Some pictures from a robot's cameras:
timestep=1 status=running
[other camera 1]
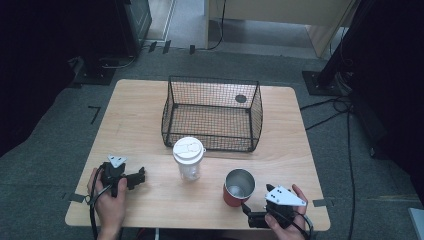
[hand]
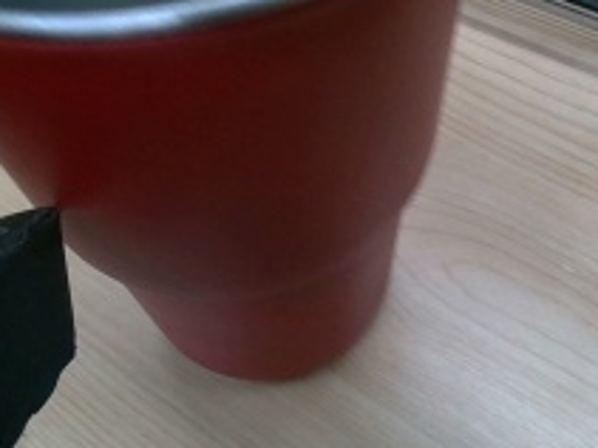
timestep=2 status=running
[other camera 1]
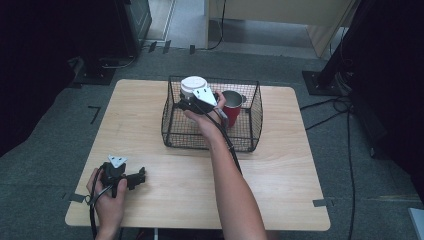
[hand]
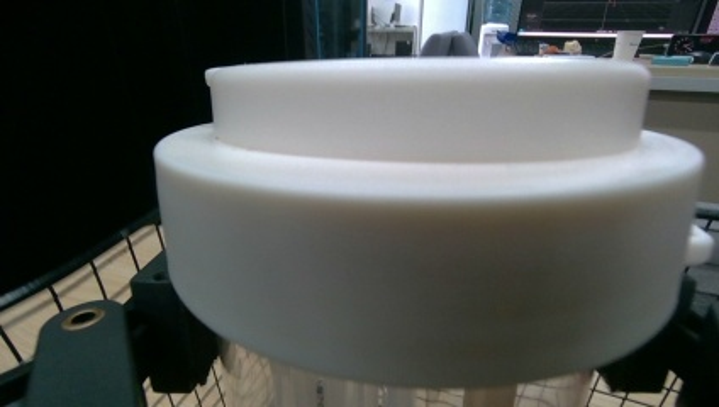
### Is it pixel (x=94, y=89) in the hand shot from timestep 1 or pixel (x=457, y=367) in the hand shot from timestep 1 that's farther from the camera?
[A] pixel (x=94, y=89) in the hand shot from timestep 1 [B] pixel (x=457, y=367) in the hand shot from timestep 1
[B]

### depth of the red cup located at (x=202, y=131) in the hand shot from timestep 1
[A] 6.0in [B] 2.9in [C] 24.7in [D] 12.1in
[B]

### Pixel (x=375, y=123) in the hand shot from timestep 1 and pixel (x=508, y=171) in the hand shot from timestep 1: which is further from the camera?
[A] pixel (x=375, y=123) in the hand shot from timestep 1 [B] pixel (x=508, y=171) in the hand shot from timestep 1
[B]

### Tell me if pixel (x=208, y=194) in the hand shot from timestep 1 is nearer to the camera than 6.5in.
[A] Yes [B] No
[A]

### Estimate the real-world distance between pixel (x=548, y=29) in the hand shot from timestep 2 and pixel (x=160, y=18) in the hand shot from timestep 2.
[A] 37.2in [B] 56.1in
[B]

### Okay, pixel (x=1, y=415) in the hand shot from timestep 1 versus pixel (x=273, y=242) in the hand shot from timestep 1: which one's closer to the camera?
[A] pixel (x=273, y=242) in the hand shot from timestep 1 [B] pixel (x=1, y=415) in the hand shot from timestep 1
[B]

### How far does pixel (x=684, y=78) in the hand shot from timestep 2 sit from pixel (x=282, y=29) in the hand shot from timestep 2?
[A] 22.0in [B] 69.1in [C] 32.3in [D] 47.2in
[D]

